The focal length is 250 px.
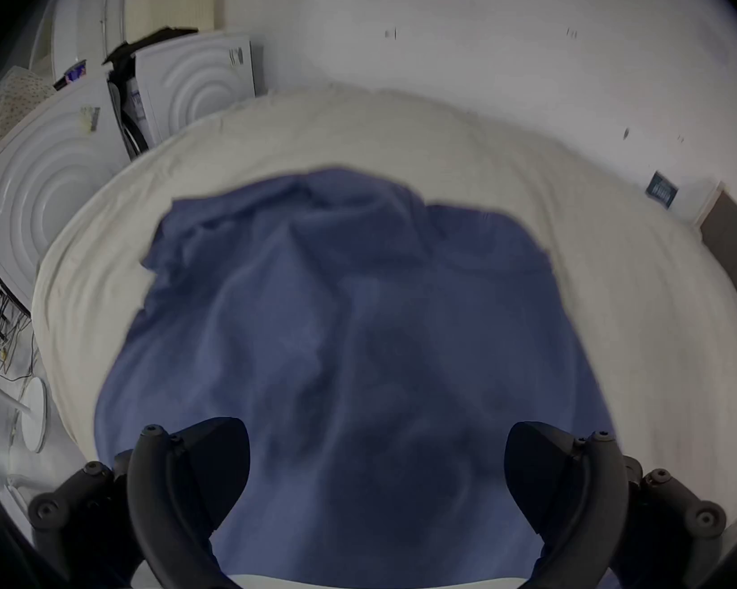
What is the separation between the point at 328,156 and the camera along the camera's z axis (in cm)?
32.4

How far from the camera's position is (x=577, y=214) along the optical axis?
0.920 feet

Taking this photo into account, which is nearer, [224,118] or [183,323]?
[183,323]

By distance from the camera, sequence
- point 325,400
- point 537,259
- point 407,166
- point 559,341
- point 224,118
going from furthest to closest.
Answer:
point 224,118 > point 407,166 > point 537,259 > point 559,341 > point 325,400

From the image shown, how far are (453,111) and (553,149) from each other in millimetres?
309

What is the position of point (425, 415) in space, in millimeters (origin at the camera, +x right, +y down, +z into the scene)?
(29, 64, 122)

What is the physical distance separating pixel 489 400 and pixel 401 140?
0.403 m

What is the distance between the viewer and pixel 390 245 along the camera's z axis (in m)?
0.189

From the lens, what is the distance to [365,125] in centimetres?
42.3

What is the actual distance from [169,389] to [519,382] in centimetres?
22.5

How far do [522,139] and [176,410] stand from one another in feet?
2.624

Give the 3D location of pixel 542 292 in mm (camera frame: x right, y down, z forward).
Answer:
(144, -2, 179)

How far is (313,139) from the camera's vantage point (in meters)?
0.369

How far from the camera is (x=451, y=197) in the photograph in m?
0.272

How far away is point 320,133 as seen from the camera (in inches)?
15.25

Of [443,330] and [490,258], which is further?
[490,258]

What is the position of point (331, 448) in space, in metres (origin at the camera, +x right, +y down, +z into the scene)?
(-0.019, 0.076, 0.110)

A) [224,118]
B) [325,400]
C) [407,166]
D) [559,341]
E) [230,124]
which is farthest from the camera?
[224,118]

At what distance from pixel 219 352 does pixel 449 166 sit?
35.0 cm

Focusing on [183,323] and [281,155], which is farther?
[281,155]

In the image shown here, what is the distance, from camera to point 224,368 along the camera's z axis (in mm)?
133

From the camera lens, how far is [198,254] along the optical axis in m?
0.184

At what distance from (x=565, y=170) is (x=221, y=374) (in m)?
0.663
